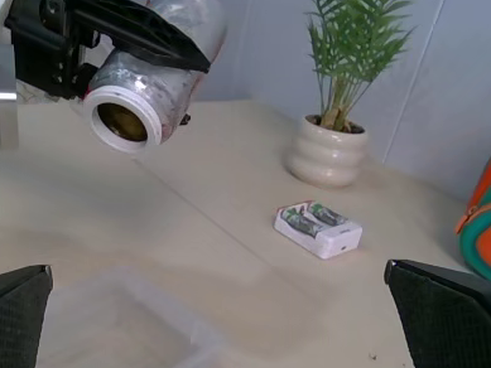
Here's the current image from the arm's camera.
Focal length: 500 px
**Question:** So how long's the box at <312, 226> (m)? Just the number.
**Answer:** 0.088

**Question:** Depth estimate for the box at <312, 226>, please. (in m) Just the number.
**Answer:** 0.505

